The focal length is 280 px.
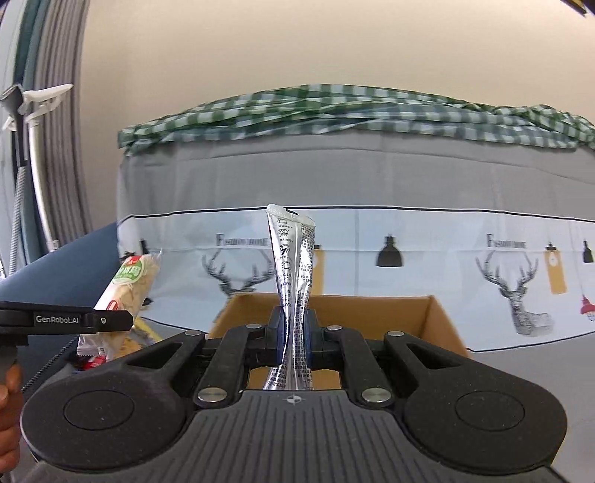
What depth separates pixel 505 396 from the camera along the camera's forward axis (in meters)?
0.045

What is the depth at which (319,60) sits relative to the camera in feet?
2.141

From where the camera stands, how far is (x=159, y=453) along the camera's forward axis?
0.116 ft

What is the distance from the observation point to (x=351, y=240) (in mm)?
569

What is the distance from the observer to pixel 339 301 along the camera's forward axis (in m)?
0.361

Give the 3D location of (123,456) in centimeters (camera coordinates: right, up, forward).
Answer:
(-3.1, -3.7, 3.2)

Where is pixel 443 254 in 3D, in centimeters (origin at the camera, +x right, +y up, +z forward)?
(31.0, -1.1, 52.2)

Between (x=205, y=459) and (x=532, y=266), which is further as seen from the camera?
(x=532, y=266)

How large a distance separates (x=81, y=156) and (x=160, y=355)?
1154mm

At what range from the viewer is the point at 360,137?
558 millimetres

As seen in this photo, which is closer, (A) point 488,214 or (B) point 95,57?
(A) point 488,214

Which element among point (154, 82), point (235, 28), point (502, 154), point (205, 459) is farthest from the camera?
point (154, 82)

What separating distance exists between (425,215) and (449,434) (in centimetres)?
56.8

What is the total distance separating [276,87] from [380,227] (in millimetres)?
491

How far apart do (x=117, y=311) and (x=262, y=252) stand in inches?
16.54

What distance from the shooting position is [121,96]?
28.82 inches

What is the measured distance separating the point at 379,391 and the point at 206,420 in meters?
0.040

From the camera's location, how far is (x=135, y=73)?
2.305 feet

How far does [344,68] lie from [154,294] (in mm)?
784

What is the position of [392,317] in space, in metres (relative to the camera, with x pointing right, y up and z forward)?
(0.135, -0.094, 0.361)

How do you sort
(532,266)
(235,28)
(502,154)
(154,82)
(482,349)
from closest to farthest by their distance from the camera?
(482,349) < (532,266) < (502,154) < (235,28) < (154,82)

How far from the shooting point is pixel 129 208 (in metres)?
0.584

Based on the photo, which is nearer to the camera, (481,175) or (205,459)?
(205,459)
